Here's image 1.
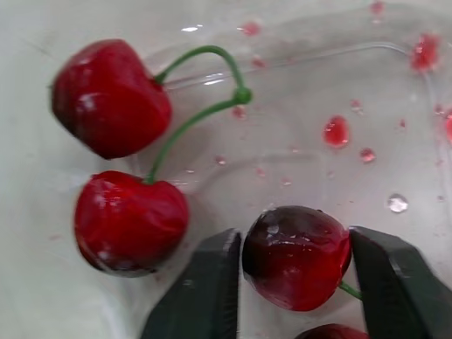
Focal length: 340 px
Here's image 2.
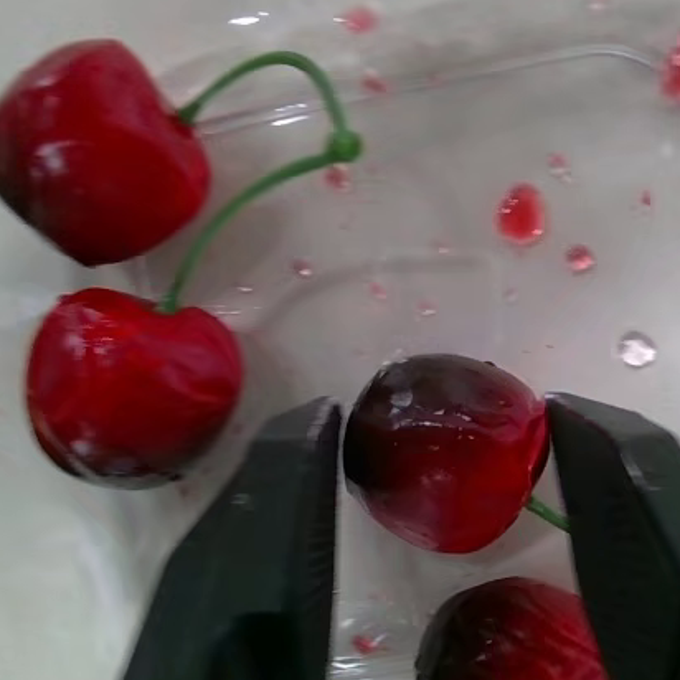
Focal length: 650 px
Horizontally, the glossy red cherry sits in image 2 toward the left.
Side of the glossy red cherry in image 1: left.
